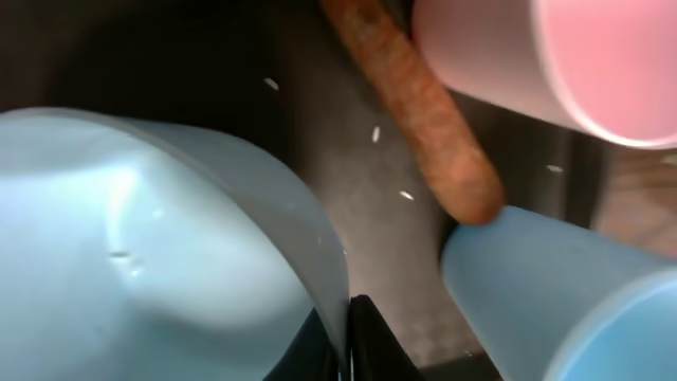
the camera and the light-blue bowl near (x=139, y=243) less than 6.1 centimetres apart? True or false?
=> False.
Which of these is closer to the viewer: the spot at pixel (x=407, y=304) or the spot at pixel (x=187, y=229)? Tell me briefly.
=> Should be the spot at pixel (x=187, y=229).
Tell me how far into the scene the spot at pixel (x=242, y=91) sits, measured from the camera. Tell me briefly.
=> 13.5 centimetres.
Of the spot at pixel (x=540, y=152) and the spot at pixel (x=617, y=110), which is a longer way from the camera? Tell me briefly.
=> It's the spot at pixel (x=540, y=152).
